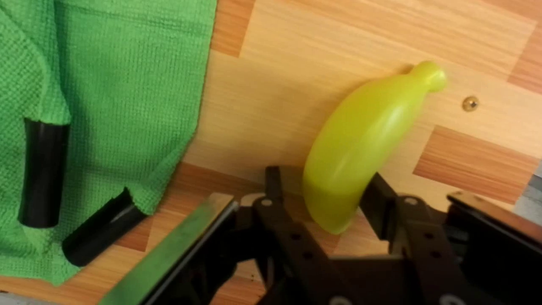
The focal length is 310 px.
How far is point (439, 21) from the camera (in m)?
0.151
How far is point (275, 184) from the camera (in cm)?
14.4
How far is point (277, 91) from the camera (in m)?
0.159
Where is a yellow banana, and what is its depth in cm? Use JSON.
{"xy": [359, 140], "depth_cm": 13.4}
